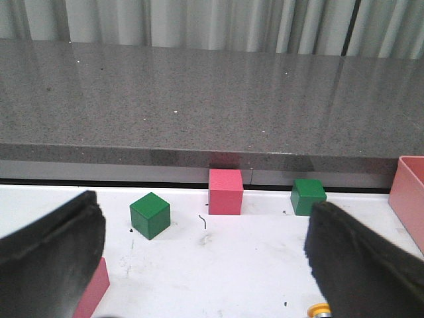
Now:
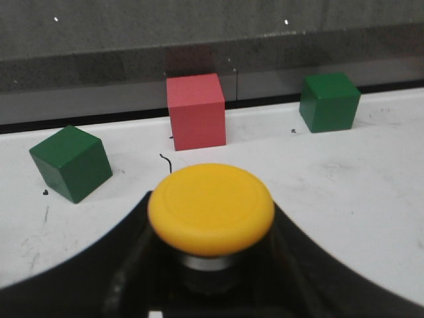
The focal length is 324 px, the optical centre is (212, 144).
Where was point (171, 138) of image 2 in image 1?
[207, 205]
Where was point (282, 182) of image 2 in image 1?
[271, 245]
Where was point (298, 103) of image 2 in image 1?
[290, 192]
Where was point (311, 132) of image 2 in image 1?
[295, 214]
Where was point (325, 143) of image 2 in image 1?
[302, 224]
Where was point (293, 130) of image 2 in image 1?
[284, 211]
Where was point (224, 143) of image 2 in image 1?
[239, 214]
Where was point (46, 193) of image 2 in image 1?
[131, 230]
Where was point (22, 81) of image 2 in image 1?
[124, 159]
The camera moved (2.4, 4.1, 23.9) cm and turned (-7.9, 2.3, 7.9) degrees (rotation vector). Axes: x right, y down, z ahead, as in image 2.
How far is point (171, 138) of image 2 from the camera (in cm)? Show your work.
In image 1: (207, 205)
Lens distortion: small
Without the rotation = (207, 205) rotated by (7.9, -2.3, -7.9) degrees = (199, 161)
Disparity in x = 199 − 171 = 28 px
Pixels from centre = 199 − 212 = -13 px
Depth = (focal length × move right − pixels from centre × move ahead) ÷ disparity = (324 × 2.4 − (-13) × 23.9) ÷ 28 = (777.6 − (-310.7)) ÷ 28 = 1088.3 ÷ 28 = 38.9 cm
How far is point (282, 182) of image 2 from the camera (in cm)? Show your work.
In image 1: (271, 245)
Lens distortion: small
Without the rotation = (271, 245) rotated by (7.9, -2.3, -7.9) degrees = (266, 190)
Disparity in x = 266 − 282 = -16 px
Pixels from centre = 266 − 212 = 54 px
Depth = (focal length × move right − pixels from centre × move ahead) ÷ disparity = (324 × 2.4 − 54 × 23.9) ÷ (-16) = (777.6 − 1290.6) ÷ (-16) = -513 ÷ (-16) = 32.1 cm
